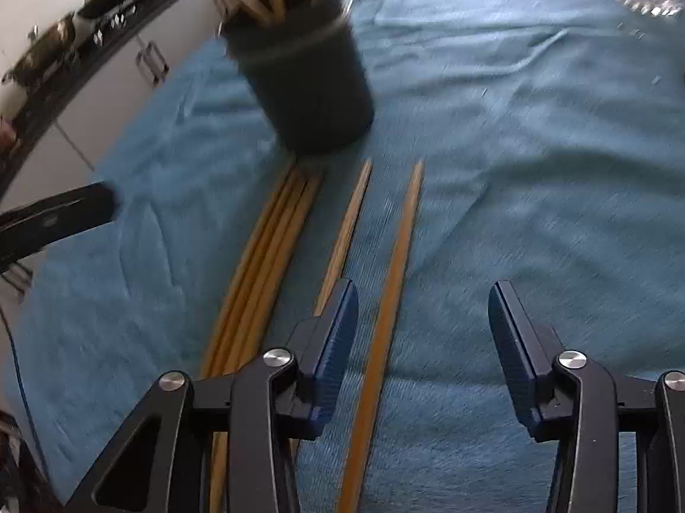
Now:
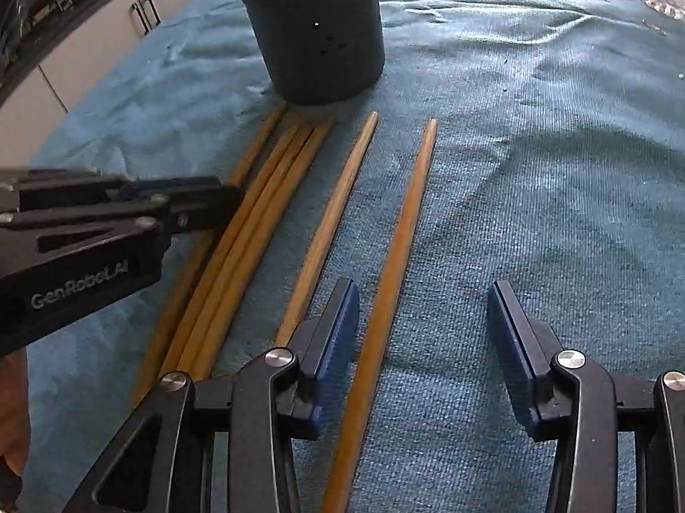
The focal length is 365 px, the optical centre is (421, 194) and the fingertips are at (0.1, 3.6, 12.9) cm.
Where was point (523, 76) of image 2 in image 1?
[501, 105]
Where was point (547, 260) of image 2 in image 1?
[521, 277]
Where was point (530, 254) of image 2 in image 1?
[506, 273]
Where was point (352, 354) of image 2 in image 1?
[357, 367]
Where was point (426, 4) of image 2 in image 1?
[411, 39]
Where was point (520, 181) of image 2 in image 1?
[497, 209]
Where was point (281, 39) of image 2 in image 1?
[278, 104]
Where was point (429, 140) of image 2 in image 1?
[416, 181]
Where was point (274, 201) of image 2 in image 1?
[281, 251]
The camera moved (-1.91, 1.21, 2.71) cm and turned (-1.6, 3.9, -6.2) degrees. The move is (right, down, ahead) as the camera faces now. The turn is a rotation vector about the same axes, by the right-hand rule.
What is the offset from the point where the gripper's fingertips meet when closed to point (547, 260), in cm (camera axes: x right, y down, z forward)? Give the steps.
Match in image 1: (521, 277)
Lens distortion: small
With the camera's turn undone = (521, 277) rotated by (1.6, -3.9, 6.2) degrees = (486, 274)
Parallax in x = 486 - 547 = -61 px
Pixels from centre = 486 - 421 = 65 px
Depth = (focal length * move right - pixels from centre * move ahead) / parallax = (365 * (-1.91) - 65 * 2.71) / (-61) = (-697.15 - 176.15) / (-61) = -873.3 / (-61) = 14.3 cm
Right of the camera ≈ 5.2 cm
Down from the camera ≈ 2.8 cm
Offset = (right, down, depth) - fingertips = (5.2, 2.8, 14.3) - (0.1, 3.6, 12.9) = (5.1, -0.8, 1.4) cm
Is that point where the fingertips would close? no
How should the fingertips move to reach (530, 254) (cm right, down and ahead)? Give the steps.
Match in image 1: (506, 273)
Lens distortion: small
With the camera's turn undone = (506, 273) rotated by (1.6, -3.9, 6.2) degrees = (472, 269)
Parallax in x = 472 - 530 = -58 px
Pixels from centre = 472 - 421 = 51 px
Depth = (focal length * move right - pixels from centre * move ahead) / parallax = (365 * (-1.91) - 51 * 2.71) / (-58) = (-697.15 - 138.21) / (-58) = -835.36 / (-58) = 14.4 cm
Right of the camera ≈ 4.5 cm
Down from the camera ≈ 2.5 cm
Offset = (right, down, depth) - fingertips = (4.5, 2.5, 14.4) - (0.1, 3.6, 12.9) = (4.4, -1.1, 1.5) cm
Is that point where the fingertips would close? no
